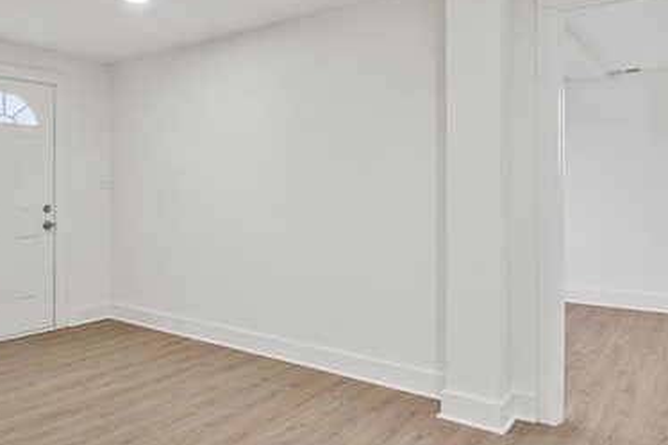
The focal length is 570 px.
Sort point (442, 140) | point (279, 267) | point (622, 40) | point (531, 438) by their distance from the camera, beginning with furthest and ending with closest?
1. point (622, 40)
2. point (279, 267)
3. point (442, 140)
4. point (531, 438)

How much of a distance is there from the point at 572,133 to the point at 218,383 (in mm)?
4825

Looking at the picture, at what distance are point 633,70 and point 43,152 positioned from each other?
18.7ft

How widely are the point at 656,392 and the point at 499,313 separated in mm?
1347

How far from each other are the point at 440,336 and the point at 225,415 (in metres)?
1.30

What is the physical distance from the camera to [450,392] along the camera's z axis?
3081 mm

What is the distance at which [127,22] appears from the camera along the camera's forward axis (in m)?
3.97

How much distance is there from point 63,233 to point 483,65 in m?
3.77

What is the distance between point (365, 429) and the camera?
2912 millimetres

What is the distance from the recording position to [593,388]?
360cm

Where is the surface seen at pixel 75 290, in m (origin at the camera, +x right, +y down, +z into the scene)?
(-2.35, 0.62, 5.01)

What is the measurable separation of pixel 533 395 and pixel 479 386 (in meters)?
0.30

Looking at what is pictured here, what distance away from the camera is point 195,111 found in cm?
458

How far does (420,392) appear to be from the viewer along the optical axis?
3433 mm

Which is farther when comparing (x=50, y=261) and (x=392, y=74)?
(x=50, y=261)

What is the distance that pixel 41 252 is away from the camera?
4732 millimetres

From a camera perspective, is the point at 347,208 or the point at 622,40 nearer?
the point at 347,208

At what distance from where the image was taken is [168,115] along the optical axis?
476 centimetres

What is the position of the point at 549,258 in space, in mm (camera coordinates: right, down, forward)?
(1086, 183, 3025)

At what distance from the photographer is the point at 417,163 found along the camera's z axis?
137 inches

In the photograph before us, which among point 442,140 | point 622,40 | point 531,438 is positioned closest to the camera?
point 531,438

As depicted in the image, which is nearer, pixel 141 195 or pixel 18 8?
pixel 18 8

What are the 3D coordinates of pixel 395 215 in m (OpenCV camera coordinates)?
(0.37, -0.04, 3.56)
